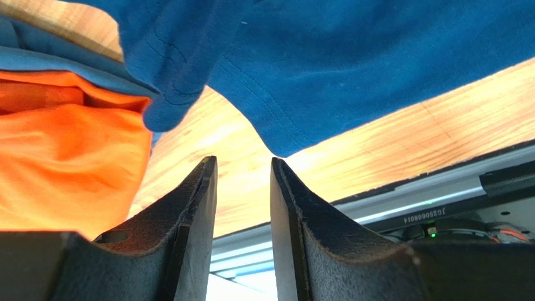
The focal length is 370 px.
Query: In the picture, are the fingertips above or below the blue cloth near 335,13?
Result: In the picture, the fingertips are below the blue cloth near 335,13.
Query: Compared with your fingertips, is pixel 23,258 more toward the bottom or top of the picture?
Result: Pixel 23,258 is nearer the bottom of the picture than the fingertips.
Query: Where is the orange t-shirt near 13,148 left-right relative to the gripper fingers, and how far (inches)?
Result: 5 in left or so.
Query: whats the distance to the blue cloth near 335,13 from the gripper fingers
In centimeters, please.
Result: Roughly 7 cm.
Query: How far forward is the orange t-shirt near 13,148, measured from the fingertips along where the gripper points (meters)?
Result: About 0.03 m along the axis.
